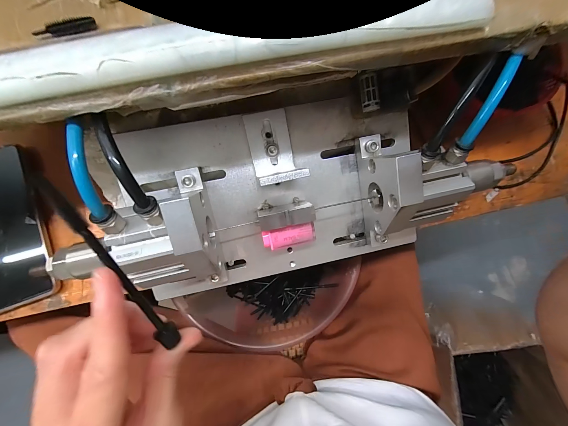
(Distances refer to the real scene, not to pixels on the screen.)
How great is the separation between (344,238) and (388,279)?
0.639 ft

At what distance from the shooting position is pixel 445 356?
524mm

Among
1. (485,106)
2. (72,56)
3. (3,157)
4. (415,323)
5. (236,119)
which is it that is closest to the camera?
(72,56)

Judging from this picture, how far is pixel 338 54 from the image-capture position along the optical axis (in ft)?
0.472

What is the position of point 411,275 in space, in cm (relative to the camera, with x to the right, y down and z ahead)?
(21.7, 10.6, 41.9)

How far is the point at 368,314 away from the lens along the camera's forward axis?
393mm

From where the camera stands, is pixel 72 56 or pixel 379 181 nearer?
pixel 72 56

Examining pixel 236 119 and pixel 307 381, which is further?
pixel 307 381

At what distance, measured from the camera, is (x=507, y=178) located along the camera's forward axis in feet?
0.976

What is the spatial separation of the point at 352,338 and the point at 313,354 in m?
0.069

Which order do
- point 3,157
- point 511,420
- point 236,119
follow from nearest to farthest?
point 236,119 → point 3,157 → point 511,420

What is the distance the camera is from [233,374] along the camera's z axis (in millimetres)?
372

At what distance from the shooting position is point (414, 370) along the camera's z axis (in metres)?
0.357

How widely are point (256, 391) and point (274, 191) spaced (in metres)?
0.320

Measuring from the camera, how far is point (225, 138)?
0.726ft

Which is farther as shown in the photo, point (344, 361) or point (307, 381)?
point (344, 361)

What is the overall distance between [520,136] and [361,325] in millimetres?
327

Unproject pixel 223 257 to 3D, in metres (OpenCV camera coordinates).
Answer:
(-0.059, 0.044, 0.241)

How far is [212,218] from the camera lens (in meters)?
0.235

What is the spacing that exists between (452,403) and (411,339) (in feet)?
0.943

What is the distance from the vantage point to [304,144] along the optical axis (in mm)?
232

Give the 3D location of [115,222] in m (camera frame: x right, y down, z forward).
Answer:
(-0.112, 0.006, 0.164)
